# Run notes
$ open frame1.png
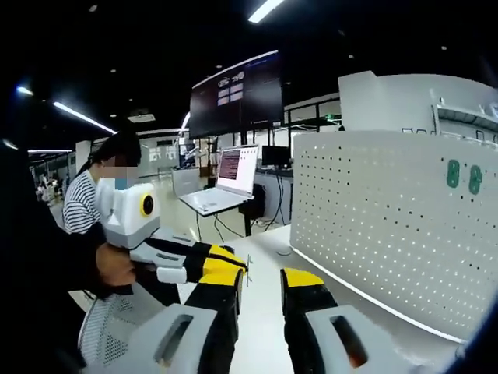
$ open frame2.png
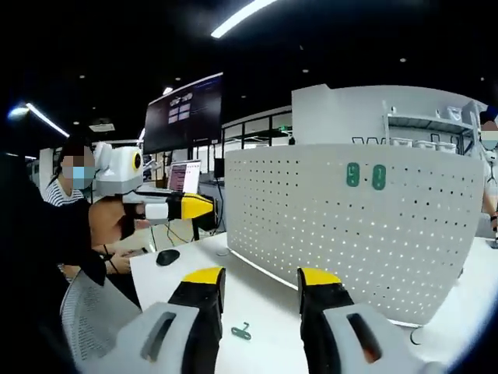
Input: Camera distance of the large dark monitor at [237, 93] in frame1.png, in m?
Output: 0.642 m
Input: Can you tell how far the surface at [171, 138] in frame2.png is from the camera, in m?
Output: 0.746 m
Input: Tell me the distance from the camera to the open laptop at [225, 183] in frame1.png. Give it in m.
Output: 0.902 m
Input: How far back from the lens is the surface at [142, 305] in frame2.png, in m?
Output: 0.258 m
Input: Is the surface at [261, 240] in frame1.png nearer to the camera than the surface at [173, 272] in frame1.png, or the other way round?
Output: The surface at [173, 272] in frame1.png
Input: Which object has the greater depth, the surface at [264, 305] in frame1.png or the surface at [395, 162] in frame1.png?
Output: The surface at [264, 305] in frame1.png
